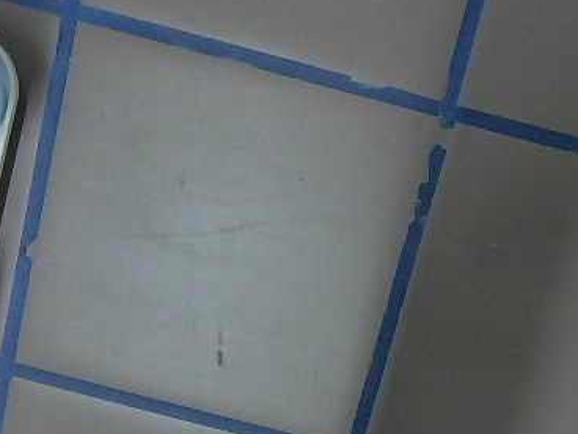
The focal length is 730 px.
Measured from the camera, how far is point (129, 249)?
1.603 feet

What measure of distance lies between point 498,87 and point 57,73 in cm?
27.6

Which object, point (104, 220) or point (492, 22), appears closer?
point (492, 22)

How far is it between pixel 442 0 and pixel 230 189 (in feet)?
0.577

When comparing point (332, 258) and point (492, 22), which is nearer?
point (492, 22)

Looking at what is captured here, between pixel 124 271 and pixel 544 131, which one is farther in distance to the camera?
pixel 124 271

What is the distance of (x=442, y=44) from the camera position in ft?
1.455

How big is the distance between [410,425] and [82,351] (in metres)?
0.227

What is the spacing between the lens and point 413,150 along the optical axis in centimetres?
45.5

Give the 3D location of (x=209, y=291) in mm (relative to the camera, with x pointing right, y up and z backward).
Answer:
(-52, -49, -486)

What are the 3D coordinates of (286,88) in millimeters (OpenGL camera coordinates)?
(-1, 80, -460)

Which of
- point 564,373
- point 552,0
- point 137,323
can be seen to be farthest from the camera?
point 137,323

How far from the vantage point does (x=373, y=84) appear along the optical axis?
45.3 cm

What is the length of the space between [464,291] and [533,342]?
5.7 cm

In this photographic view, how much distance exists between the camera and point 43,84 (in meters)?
0.480

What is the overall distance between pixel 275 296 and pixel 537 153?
19.2 centimetres

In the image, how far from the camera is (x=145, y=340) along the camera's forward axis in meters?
0.497

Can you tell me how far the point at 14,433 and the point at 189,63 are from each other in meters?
0.280

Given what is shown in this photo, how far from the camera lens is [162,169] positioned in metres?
0.478

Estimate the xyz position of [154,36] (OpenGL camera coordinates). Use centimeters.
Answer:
(-8.2, 11.1, -46.6)

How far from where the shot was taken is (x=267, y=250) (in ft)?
1.564

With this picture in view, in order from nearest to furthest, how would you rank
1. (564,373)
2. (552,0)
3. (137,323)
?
(552,0) < (564,373) < (137,323)

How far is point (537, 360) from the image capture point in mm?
464
